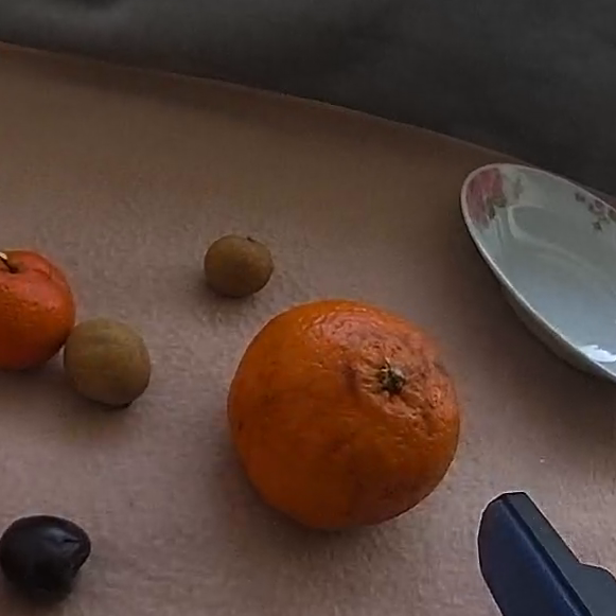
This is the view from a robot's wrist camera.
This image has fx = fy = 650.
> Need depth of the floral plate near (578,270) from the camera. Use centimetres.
34.8 cm
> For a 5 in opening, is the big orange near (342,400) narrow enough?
Yes
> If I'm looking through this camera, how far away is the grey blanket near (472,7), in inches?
12.5 in
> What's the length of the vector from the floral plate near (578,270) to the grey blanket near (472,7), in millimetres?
164 mm
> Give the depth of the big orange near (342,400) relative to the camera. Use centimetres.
17.3 cm
